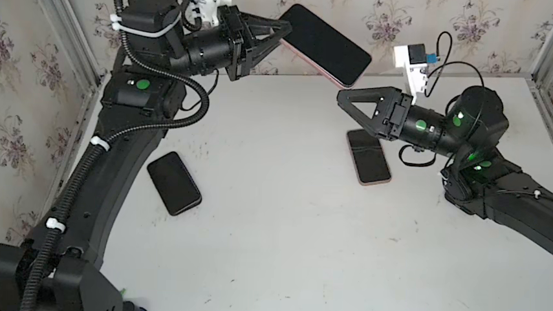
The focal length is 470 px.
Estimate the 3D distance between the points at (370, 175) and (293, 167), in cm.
17.0
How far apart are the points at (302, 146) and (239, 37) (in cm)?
50.7
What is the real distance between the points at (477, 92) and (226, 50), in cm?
33.6
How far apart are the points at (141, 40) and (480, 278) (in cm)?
75.6
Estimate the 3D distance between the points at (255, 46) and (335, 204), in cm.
46.8
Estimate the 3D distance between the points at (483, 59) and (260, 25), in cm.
80.2
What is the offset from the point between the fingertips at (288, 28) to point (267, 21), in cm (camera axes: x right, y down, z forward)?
-3.0, -0.7, -1.6
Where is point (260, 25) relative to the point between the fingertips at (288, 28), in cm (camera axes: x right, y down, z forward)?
-3.9, -0.1, -1.6
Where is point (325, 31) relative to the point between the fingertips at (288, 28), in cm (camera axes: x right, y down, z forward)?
5.5, 0.1, 1.5
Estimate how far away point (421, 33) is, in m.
1.213
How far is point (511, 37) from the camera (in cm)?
121.9
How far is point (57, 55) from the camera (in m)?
1.112
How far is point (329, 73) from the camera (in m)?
0.670
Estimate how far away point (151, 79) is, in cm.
56.8
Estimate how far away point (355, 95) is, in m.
0.674
